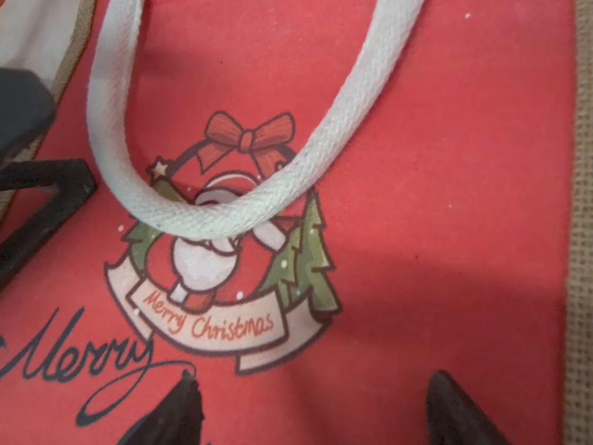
- Need the left-right offset of the canvas bag located at column 413, row 275 wrt the fingertips. Reply in plain English.
- For the canvas bag located at column 413, row 275: 31 mm right.
- What distance separates the canvas bag located at column 413, row 275 from the camera? Reply in plain English.
- About 115 mm from the camera.
